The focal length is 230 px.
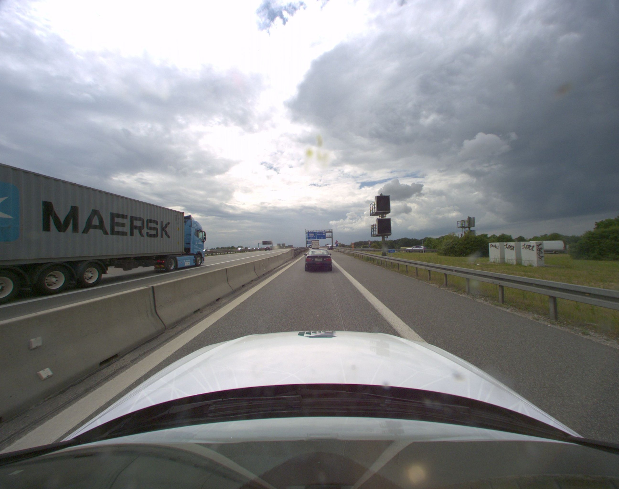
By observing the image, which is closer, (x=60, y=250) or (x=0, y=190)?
(x=0, y=190)

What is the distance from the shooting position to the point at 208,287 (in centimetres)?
637

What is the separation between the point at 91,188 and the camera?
9.29 metres

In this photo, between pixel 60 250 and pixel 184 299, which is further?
pixel 60 250

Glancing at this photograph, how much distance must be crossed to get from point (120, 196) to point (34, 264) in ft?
13.9

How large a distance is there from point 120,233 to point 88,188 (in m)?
2.27

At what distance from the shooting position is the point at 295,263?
20.5 metres

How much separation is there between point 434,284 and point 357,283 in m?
3.12

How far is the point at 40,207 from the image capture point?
7.53m

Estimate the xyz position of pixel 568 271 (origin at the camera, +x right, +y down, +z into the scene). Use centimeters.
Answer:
(1396, 155, 1272)

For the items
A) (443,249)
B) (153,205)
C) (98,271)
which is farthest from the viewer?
(443,249)

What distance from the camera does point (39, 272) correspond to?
7.47 metres

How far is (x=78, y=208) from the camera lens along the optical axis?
28.8 feet

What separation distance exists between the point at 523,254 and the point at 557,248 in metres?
34.5

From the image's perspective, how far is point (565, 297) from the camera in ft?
14.5

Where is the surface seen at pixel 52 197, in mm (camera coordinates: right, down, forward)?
(-8882, -1537, 7867)

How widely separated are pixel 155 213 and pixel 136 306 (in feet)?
37.9

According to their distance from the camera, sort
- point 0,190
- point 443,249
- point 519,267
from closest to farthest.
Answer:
1. point 0,190
2. point 519,267
3. point 443,249

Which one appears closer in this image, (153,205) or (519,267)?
(153,205)

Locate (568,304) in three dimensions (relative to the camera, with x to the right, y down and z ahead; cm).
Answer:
(636, 151, 578)

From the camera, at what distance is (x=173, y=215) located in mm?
14979

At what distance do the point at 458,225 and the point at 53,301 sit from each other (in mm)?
48948

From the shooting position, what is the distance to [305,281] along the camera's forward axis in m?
10.0
